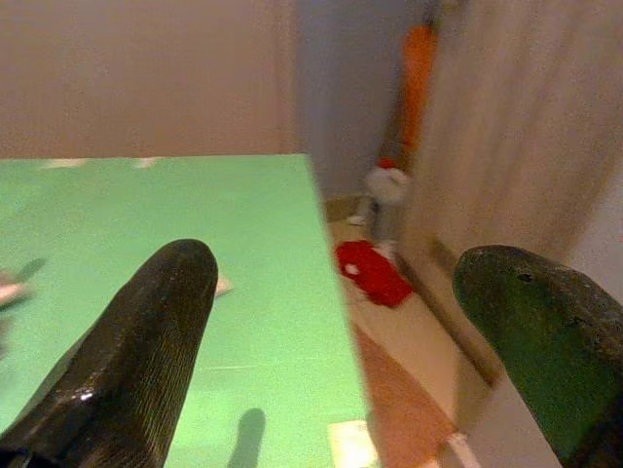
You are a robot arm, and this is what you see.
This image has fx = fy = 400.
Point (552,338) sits 7.0 cm from the camera.
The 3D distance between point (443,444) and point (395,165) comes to 67.8 cm.
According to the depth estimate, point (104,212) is 45.7 cm from the camera.
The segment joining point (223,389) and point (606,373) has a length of 25.3 cm.
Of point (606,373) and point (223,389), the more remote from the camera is point (223,389).
